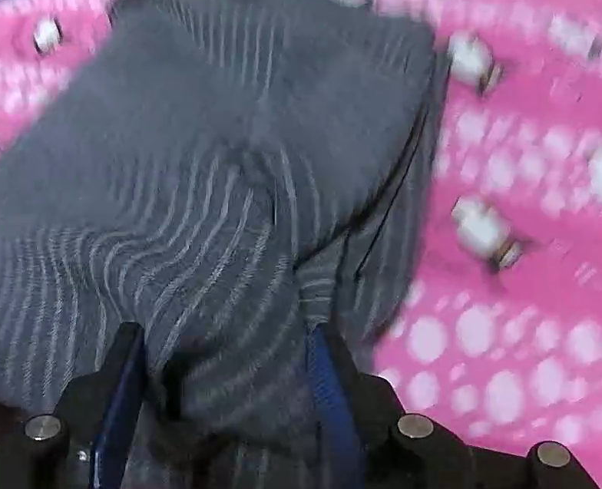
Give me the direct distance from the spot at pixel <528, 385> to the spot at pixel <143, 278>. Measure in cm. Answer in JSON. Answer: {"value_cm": 16.4}
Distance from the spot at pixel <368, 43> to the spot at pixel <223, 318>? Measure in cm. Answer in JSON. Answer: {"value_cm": 19.0}
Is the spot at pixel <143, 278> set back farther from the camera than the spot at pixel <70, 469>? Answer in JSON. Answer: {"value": true}
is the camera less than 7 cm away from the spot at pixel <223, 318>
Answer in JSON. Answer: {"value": false}
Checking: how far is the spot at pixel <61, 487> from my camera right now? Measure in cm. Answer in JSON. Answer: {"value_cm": 6.3}
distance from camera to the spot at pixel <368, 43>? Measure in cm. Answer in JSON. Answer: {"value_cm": 24.9}
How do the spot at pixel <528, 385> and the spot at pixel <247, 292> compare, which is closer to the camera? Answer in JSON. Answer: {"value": "spot at pixel <247, 292>"}
